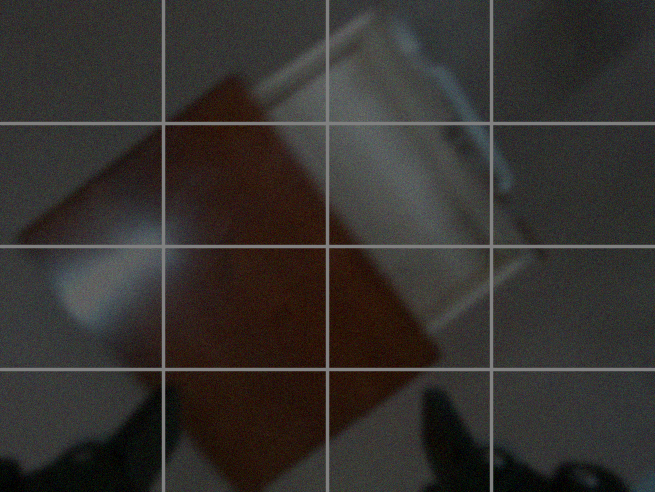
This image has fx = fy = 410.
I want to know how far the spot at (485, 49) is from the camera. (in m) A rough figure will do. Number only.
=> 0.60
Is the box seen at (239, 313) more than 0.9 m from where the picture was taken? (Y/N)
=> N
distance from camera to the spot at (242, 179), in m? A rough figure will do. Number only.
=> 0.39
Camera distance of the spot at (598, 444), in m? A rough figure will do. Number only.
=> 0.68
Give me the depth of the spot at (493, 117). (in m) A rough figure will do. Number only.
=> 0.61
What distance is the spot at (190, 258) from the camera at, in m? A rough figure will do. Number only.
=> 0.39
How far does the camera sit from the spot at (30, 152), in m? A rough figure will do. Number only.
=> 0.57
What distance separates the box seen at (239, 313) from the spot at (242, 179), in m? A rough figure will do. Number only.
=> 0.13
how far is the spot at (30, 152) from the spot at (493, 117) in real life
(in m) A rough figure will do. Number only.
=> 0.66
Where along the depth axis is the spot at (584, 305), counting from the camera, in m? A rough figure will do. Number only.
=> 0.66
